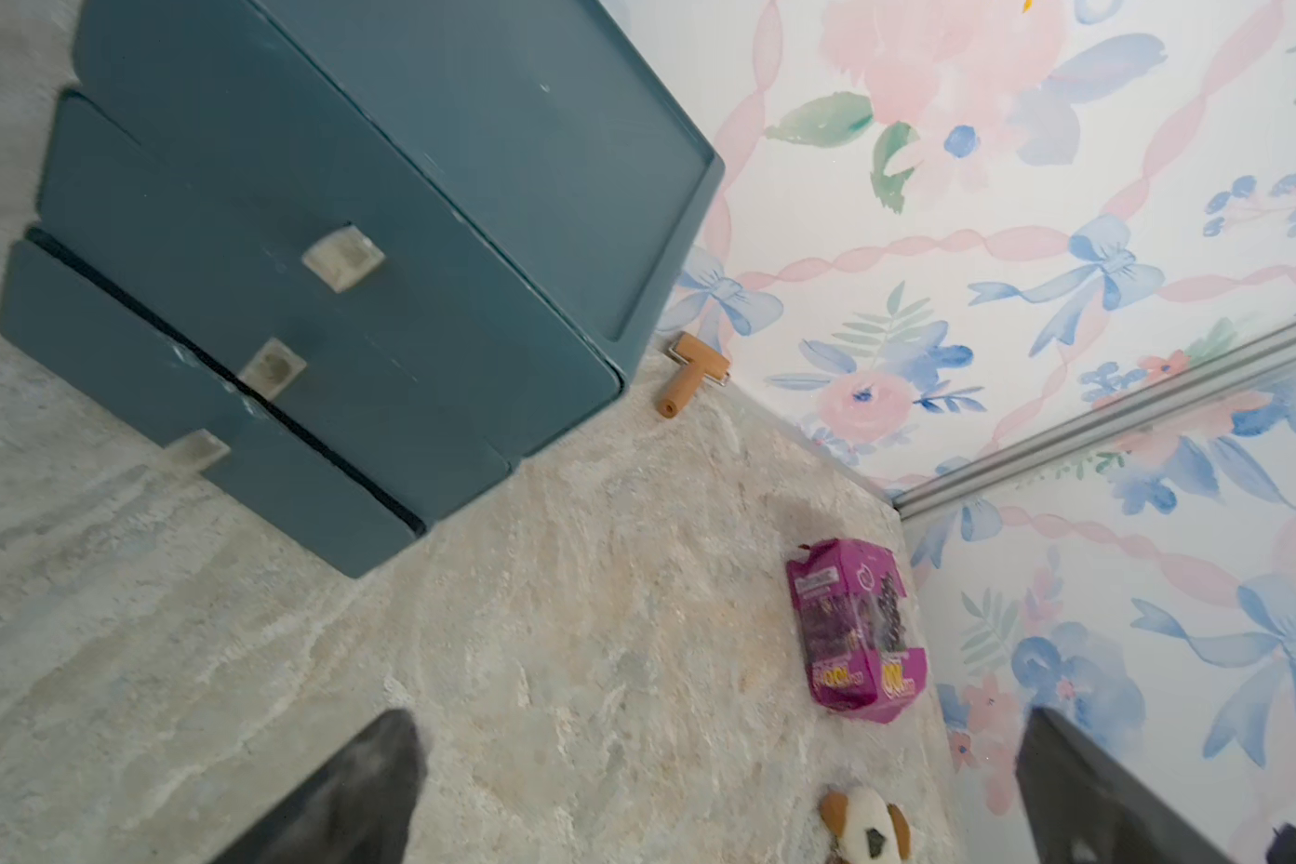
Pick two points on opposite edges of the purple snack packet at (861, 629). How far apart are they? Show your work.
Real size: about 10.4 cm
Endpoints: (803, 641), (902, 622)
Size in pixels = sqrt((902 - 803)^2 + (641 - 622)^2) = 101 px
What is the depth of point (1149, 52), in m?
0.507
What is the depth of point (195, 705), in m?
0.269
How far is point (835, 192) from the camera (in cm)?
57.3
